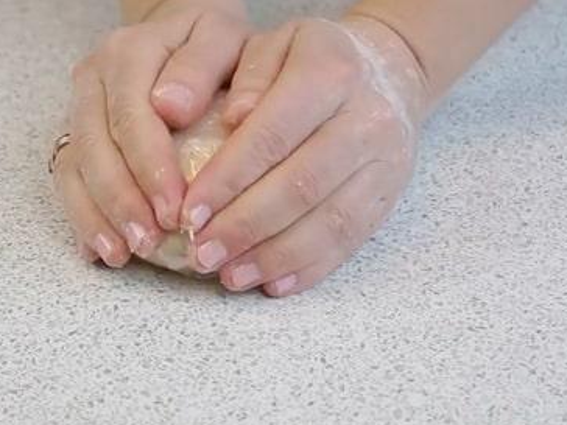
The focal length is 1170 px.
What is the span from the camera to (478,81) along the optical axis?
652 millimetres

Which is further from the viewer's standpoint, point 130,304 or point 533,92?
point 533,92

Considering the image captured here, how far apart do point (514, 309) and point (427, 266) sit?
4 cm

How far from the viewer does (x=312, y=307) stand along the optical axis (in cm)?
50

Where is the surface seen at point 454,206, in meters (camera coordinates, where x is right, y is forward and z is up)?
(0.08, 0.56, 0.00)

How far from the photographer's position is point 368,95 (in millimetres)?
512

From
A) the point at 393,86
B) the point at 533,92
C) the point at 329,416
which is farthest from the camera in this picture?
the point at 533,92

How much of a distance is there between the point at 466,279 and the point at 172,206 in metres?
0.14

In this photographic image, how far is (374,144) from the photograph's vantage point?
505mm

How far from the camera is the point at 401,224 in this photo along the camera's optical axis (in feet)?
1.79

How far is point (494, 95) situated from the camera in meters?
0.64

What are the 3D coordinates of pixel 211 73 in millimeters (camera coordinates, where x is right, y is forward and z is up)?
(-32, 510, 61)

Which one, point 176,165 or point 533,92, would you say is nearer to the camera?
point 176,165

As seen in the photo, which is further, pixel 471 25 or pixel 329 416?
pixel 471 25

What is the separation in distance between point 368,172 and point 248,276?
0.07 meters

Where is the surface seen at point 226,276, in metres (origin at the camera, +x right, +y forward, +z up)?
(-0.02, 0.49, -0.03)

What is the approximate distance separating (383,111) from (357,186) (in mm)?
37

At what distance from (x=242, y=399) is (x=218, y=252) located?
0.20 ft

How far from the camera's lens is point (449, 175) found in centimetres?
58

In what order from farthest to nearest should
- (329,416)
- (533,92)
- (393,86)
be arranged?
(533,92) > (393,86) > (329,416)

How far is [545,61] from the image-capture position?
2.20 ft

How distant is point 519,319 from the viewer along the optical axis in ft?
1.63

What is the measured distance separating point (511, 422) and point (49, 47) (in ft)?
1.19
